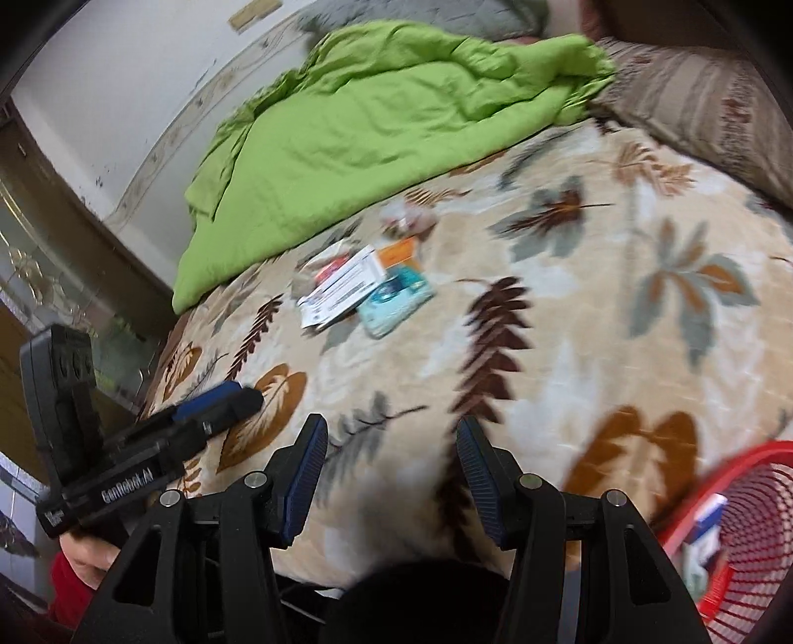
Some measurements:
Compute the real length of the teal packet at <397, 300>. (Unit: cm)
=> 7.9 centimetres
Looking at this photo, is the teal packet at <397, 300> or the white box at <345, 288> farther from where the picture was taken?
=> the white box
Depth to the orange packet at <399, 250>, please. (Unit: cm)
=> 34.2 centimetres
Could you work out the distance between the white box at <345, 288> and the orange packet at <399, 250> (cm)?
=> 7.7 centimetres
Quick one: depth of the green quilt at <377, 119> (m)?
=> 0.523 metres
